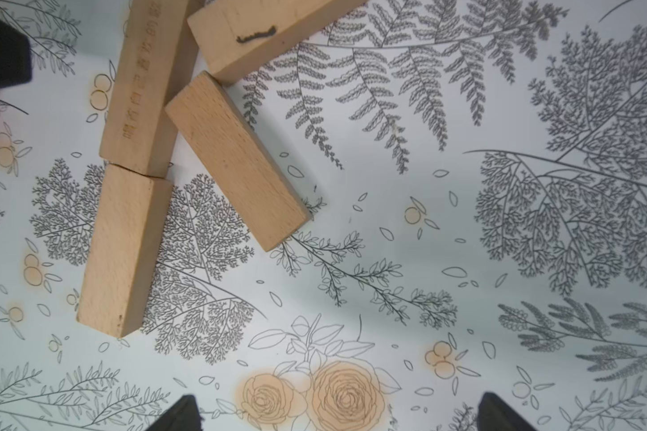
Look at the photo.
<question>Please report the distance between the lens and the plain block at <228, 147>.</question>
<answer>~13.4 cm</answer>
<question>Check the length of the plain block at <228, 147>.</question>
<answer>~7.6 cm</answer>
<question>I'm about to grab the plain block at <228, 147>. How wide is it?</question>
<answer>~2.6 cm</answer>
